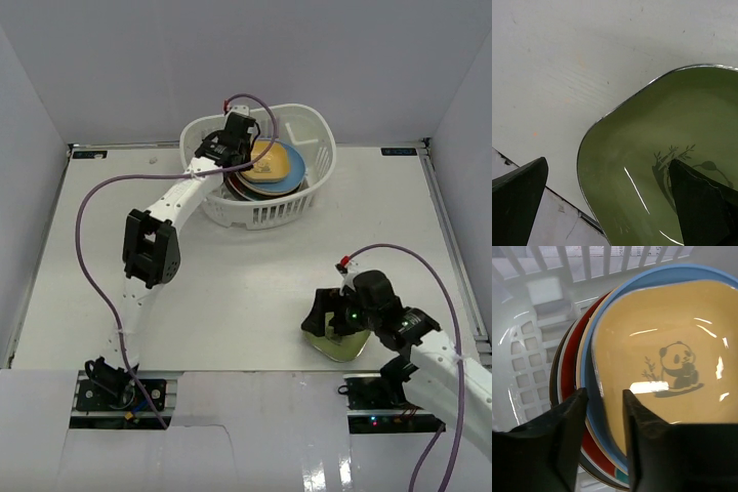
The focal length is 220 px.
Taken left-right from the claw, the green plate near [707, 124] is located 66 mm right.
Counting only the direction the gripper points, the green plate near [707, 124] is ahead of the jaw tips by 18 mm.
